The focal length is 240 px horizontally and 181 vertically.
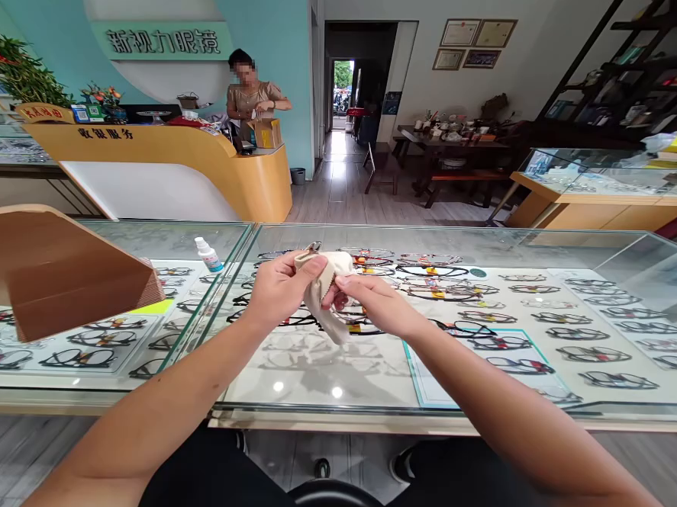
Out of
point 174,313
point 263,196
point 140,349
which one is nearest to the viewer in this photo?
point 140,349

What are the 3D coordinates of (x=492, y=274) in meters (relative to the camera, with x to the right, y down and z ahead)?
(0.525, 0.093, 0.852)

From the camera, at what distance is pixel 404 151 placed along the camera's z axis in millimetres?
3736

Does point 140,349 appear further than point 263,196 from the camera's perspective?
No

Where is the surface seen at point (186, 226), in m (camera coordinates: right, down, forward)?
(-0.665, -0.155, 0.994)

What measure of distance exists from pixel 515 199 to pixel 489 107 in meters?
2.66

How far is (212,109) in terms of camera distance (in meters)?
2.49

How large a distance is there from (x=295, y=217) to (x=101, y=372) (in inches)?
80.06

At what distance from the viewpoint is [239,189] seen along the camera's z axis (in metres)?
1.85

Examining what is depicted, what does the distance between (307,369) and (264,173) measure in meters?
1.85

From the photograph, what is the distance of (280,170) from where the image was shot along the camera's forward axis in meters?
1.91

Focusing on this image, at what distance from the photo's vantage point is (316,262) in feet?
0.90

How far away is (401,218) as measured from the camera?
8.039ft

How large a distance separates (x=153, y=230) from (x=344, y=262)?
3.488ft

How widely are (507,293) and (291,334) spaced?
671 millimetres

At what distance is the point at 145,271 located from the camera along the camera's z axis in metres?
0.45

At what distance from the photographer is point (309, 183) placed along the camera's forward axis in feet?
10.43

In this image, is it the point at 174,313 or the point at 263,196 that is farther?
the point at 263,196

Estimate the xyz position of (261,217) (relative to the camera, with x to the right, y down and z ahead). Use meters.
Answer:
(-0.719, -0.447, 2.147)

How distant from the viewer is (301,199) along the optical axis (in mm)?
2795

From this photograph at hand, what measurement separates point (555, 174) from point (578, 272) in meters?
1.61

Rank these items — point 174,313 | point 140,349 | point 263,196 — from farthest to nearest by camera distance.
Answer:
point 263,196
point 174,313
point 140,349
